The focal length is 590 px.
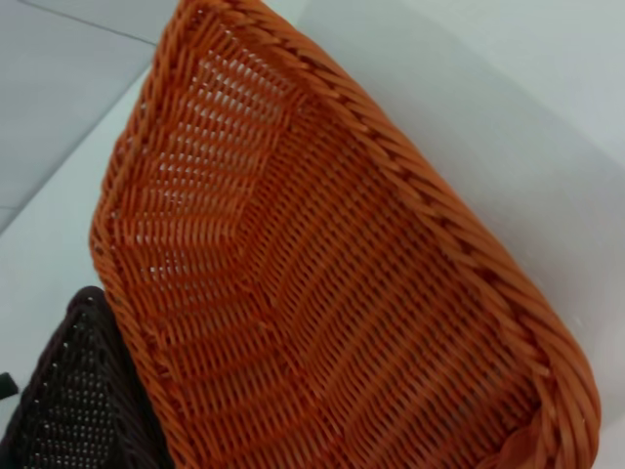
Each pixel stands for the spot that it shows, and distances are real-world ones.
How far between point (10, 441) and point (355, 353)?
0.345 m

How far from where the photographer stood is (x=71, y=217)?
0.651 m

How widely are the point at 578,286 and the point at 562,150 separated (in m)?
0.065

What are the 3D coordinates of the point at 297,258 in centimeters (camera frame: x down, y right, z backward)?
(1.5, -1.5, -39.7)

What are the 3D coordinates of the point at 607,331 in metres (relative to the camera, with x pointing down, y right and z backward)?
(0.042, 0.128, -0.264)

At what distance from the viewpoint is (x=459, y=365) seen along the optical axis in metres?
0.306

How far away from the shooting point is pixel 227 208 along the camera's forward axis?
433mm

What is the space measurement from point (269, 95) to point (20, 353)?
1.746 feet

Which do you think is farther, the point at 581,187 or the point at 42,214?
the point at 42,214

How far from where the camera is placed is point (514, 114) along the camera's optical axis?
0.302 meters

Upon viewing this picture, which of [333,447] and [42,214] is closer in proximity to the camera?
[333,447]

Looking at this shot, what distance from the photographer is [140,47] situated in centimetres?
53.9

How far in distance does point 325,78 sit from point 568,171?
4.81 inches

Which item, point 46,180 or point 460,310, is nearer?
point 460,310

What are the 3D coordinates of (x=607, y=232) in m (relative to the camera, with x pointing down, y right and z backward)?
(-0.002, 0.129, -0.268)

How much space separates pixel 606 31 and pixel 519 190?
0.266 feet

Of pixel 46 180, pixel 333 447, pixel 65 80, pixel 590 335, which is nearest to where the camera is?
pixel 590 335

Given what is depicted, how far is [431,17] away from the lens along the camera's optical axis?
34.2cm

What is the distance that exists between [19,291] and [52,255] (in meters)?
0.111

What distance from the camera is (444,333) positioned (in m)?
0.314

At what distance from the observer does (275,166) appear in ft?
1.351

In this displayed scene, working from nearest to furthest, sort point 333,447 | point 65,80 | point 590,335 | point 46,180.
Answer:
point 590,335
point 333,447
point 65,80
point 46,180

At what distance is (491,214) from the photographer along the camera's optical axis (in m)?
0.308
